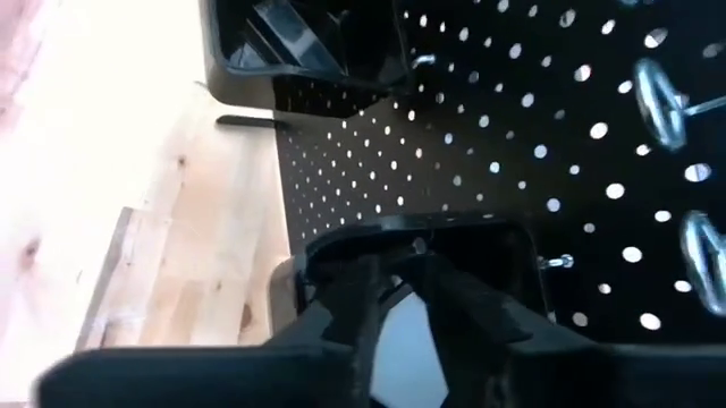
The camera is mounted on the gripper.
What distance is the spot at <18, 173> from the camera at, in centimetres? Approximately 30.5 centimetres.
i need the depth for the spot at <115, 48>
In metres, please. Approximately 0.364 metres.
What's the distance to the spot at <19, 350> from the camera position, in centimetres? Approximately 28.4 centimetres.
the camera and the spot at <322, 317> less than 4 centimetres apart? No.
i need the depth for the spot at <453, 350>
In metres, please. Approximately 0.082 metres.
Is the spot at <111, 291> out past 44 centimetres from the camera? No.
